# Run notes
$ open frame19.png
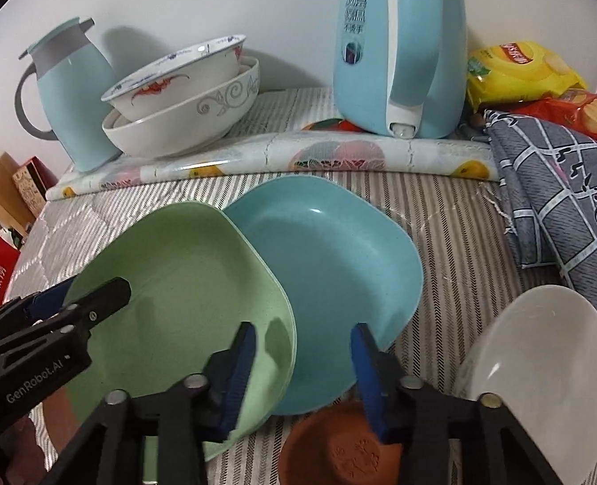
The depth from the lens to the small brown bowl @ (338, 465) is 113mm.
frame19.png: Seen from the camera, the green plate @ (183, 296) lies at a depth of 157mm.
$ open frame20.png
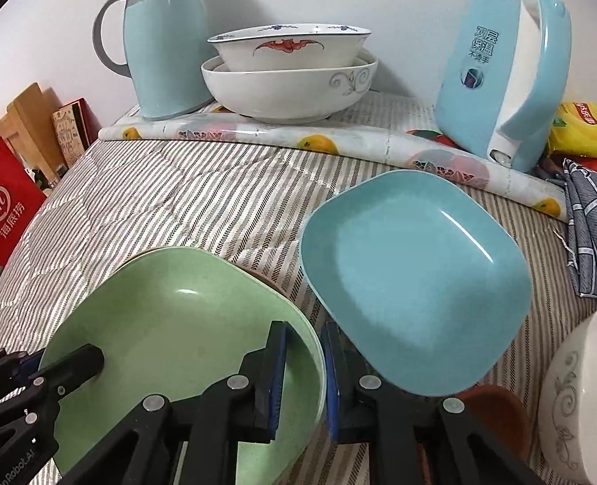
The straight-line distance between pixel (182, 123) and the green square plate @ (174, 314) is 225mm.
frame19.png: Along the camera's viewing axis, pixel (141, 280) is 158mm out.
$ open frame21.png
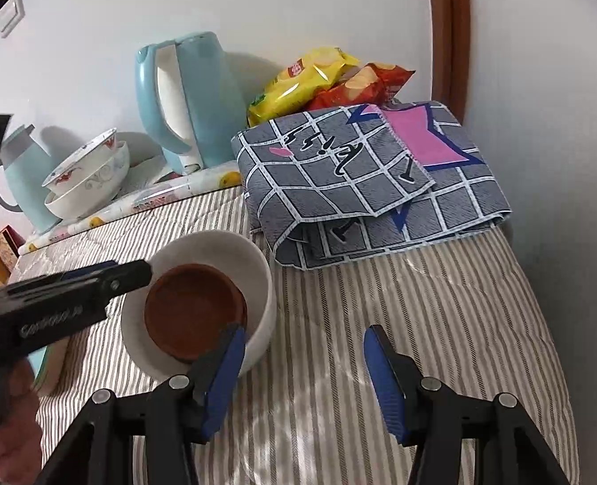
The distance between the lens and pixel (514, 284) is 196mm.
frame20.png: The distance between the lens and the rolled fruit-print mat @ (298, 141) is 241mm.
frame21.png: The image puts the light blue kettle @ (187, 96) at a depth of 293mm.
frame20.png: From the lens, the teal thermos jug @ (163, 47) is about 244mm away.
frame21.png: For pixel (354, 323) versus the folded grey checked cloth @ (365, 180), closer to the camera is pixel (354, 323).
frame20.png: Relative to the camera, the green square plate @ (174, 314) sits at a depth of 145mm.
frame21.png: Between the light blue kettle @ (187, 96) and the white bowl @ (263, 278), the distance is 266mm.
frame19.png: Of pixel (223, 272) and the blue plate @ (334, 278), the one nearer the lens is pixel (223, 272).
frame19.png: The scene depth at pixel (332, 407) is 114mm.
